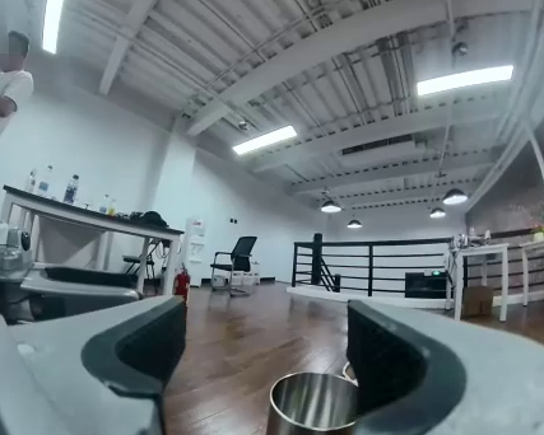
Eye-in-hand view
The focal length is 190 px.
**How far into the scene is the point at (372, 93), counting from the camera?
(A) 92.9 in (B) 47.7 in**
A

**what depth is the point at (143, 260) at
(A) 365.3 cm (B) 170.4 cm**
B

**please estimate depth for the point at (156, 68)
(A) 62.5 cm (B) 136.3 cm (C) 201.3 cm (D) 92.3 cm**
C

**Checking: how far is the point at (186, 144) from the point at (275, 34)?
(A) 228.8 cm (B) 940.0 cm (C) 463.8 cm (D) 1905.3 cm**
A

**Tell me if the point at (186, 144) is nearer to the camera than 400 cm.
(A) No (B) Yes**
B

